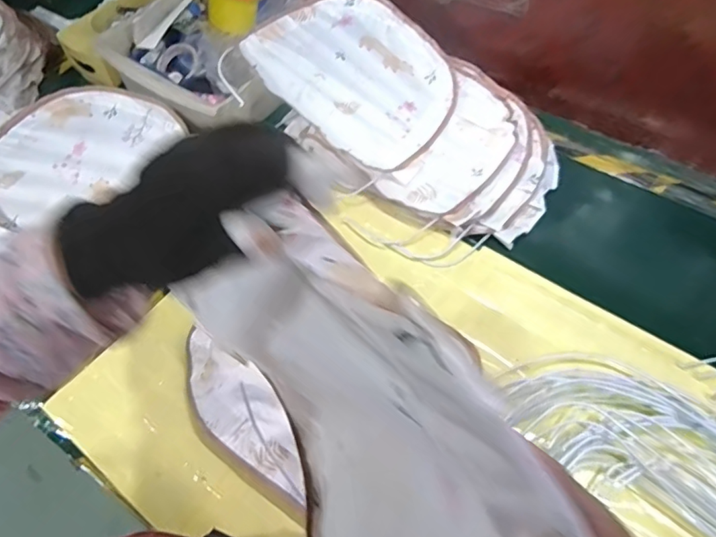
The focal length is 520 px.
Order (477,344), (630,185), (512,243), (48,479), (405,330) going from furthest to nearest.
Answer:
(48,479)
(630,185)
(512,243)
(477,344)
(405,330)

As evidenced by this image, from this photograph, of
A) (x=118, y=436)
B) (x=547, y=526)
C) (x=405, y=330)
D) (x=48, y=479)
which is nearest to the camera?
(x=547, y=526)

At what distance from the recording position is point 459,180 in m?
0.93

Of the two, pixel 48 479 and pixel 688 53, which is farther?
pixel 48 479

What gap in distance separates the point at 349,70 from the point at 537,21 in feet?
1.12

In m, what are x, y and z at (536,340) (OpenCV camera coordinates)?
(0.257, 0.106, 0.800)

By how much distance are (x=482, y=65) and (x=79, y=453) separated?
98.6 cm

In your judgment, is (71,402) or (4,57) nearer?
(71,402)

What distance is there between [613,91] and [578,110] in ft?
0.23

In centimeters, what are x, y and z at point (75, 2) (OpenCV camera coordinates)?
(-71.2, -66.9, 123.1)

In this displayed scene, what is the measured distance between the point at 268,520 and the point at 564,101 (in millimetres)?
909

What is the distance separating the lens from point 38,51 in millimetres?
1021

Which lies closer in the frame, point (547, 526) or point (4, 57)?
point (547, 526)

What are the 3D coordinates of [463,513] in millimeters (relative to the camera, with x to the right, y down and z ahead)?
(49, 117, 258)

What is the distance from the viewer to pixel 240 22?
105.0cm

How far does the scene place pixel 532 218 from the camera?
925mm

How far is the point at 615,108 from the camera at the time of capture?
1021 millimetres

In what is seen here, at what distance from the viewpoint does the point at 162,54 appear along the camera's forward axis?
39.28 inches

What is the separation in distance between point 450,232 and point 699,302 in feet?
1.29

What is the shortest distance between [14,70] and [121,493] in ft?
2.74

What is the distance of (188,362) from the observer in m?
0.71

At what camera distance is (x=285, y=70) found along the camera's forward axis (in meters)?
0.92

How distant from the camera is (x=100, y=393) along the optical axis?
696mm
